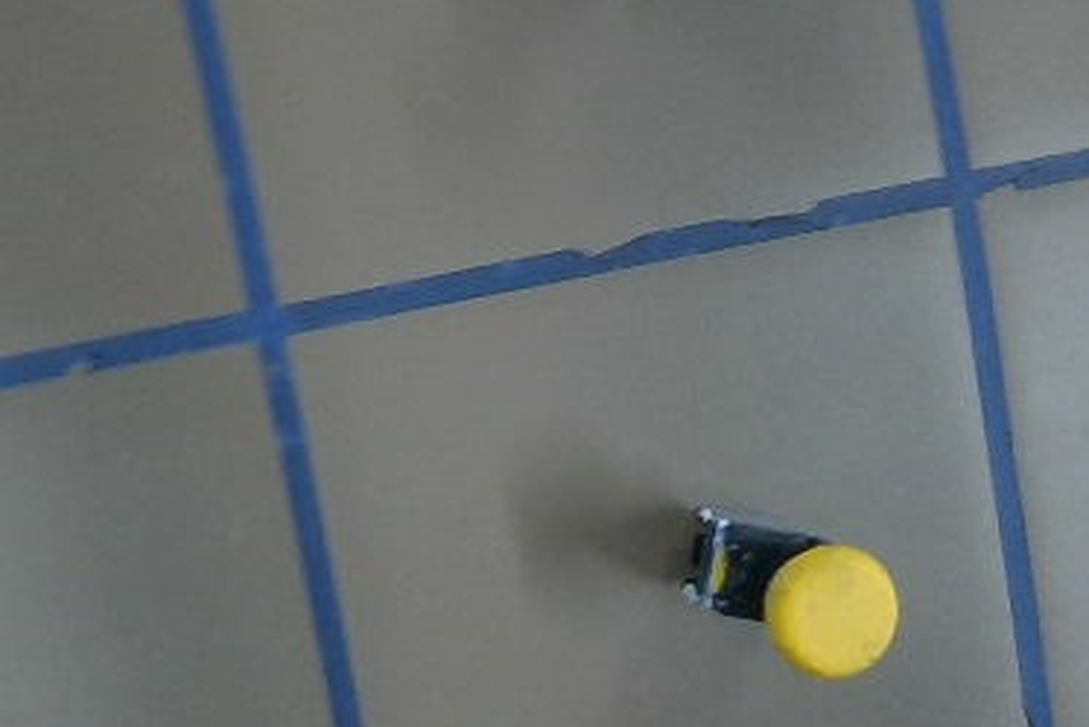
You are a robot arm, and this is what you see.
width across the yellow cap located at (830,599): 3.6cm.
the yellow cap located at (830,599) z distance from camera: 37.3cm.
